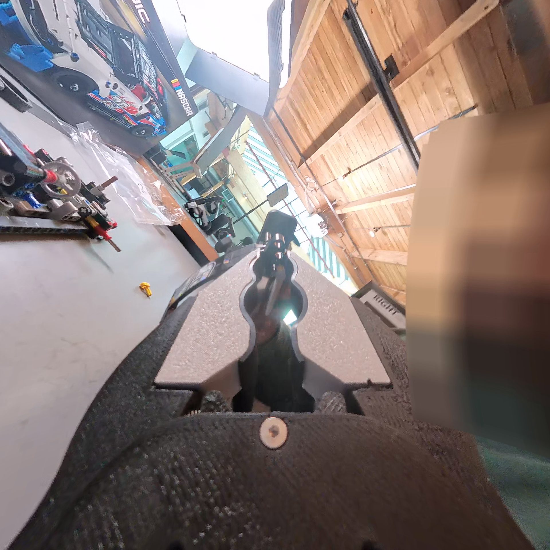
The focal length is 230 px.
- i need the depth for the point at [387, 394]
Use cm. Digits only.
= 6.2
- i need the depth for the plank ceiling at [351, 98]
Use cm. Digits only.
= 324.2
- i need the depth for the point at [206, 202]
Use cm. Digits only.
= 86.2
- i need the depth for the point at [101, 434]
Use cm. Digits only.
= 5.3
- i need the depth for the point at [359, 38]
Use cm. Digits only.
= 217.7
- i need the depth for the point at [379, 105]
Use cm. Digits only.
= 296.3
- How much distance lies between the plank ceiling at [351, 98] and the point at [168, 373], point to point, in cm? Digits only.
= 419.9
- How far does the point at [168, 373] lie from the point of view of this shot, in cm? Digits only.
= 6.6
